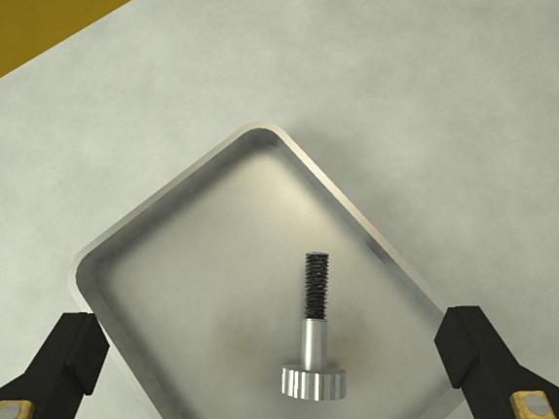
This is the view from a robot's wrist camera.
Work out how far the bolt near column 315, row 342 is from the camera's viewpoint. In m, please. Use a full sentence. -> The bolt near column 315, row 342 has a depth from the camera of 0.222 meters.
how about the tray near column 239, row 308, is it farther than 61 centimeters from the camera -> no
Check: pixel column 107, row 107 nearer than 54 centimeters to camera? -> yes
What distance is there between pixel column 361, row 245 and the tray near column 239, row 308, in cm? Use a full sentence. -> In the real scene, pixel column 361, row 245 and the tray near column 239, row 308 are separated by 9.5 centimeters, point to point.
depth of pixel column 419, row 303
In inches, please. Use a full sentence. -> Relative to the camera, pixel column 419, row 303 sits at a depth of 9.9 inches.
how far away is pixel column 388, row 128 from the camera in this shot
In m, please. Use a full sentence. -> Seen from the camera, pixel column 388, row 128 lies at a depth of 0.289 meters.
